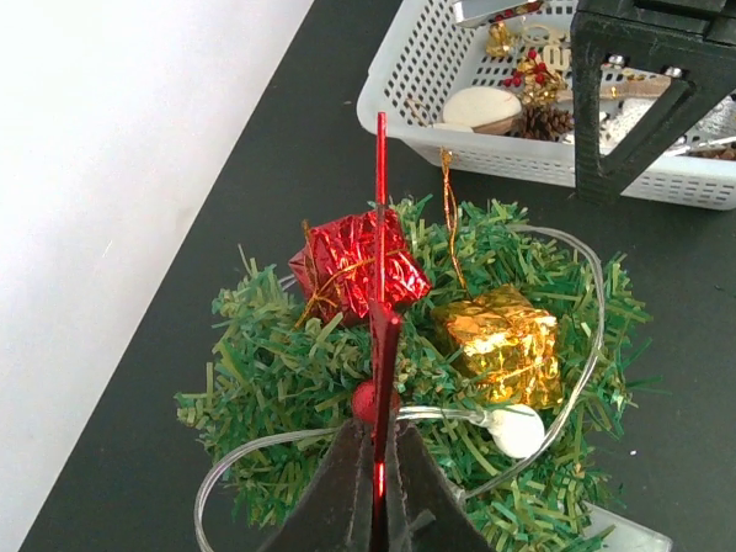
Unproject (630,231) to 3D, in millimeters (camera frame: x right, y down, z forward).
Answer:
(221, -38, 401)

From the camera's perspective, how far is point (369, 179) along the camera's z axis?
529 millimetres

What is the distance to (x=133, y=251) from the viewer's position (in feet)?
1.810

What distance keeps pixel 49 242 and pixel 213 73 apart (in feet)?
0.889

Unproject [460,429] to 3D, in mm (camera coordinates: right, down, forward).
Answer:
(29, 48, 151)

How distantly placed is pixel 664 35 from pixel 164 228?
53.6cm

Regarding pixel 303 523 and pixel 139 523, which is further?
pixel 139 523

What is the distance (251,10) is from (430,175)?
1.104ft

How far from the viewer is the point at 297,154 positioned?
587 millimetres

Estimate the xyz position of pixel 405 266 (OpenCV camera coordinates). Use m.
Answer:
(0.013, -0.003, 0.172)

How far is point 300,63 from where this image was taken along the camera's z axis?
2.154 feet

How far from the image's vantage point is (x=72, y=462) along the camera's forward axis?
0.530 meters

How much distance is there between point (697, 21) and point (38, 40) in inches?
19.62

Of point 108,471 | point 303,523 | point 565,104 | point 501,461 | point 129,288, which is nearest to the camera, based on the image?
point 303,523

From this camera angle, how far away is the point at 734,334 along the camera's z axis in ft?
1.127

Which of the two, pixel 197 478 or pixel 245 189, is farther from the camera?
pixel 245 189

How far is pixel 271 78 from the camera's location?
668 mm

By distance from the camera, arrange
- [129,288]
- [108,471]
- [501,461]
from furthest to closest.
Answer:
[129,288] > [108,471] > [501,461]

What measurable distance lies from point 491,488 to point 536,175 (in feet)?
1.113

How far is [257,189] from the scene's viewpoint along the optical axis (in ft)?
1.933

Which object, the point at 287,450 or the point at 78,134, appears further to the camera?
the point at 78,134

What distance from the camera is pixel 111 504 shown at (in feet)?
1.604

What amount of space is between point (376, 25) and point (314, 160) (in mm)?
213
